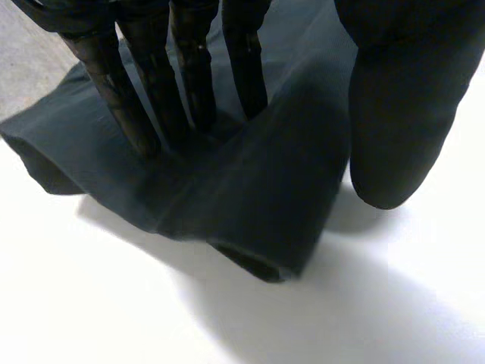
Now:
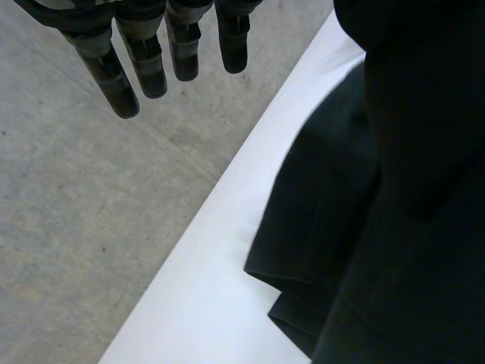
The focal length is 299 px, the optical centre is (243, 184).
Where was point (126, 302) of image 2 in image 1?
out of view
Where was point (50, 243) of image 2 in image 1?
out of view
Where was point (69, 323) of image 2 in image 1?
out of view
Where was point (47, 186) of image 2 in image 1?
out of view
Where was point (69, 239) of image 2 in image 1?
out of view
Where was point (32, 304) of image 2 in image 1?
out of view
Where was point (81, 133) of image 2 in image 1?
out of view
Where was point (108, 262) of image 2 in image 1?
out of view
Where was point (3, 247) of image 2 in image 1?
out of view
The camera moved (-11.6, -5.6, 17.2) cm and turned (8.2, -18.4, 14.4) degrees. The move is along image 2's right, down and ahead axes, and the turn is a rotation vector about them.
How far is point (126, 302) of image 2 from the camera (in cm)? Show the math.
Match in image 1: out of view, so can't triangulate
Depth ≈ 50.7 cm
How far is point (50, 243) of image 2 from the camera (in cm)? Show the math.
Match in image 1: out of view, so can't triangulate
Depth ≈ 46.0 cm
